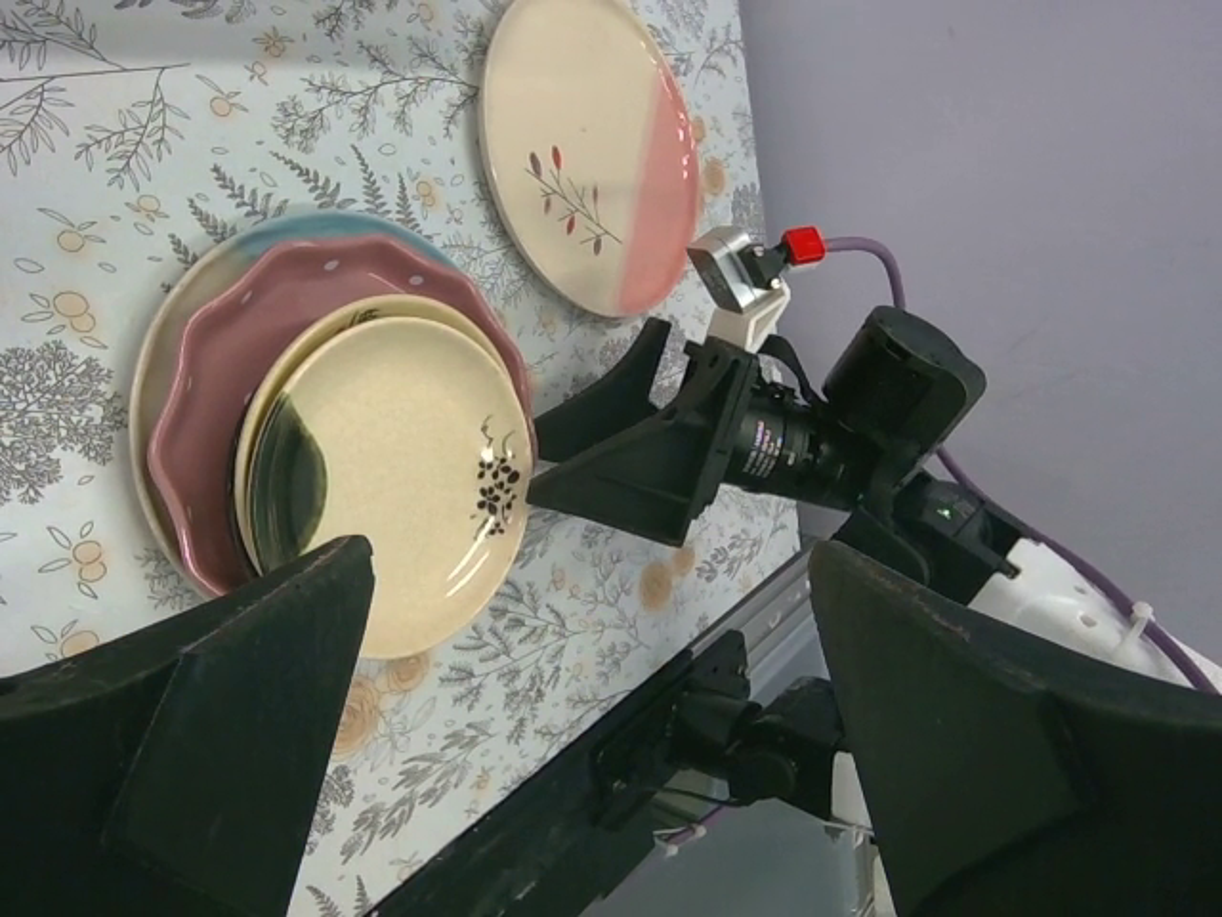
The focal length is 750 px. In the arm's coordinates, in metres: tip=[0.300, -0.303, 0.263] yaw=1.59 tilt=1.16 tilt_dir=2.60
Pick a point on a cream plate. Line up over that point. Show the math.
Cream plate: pixel (379, 306)
Going straight down, the gripper lands at: (159, 513)
Offset right in the image ≈ 0.067 m
Offset up in the image ≈ 0.086 m
Image right, in the arm's axes = (cos(yaw), sin(yaw)) = (cos(1.59), sin(1.59)) = (-0.019, 1.000)
Image up, in the arm's axes = (-sin(yaw), cos(yaw)) = (-1.000, -0.019)
Move = offset right · image right + offset up · image up = 0.067 · (-0.019, 1.000) + 0.086 · (-1.000, -0.019) = (-0.087, 0.065) m
New position = tip + move = (0.300, -0.303) + (-0.087, 0.065) = (0.213, -0.238) m
Distance to move = √((-0.087)² + 0.065²) = 0.109 m
Lined up already (within 0.02 m)? 0.109 ≥ 0.02, so no
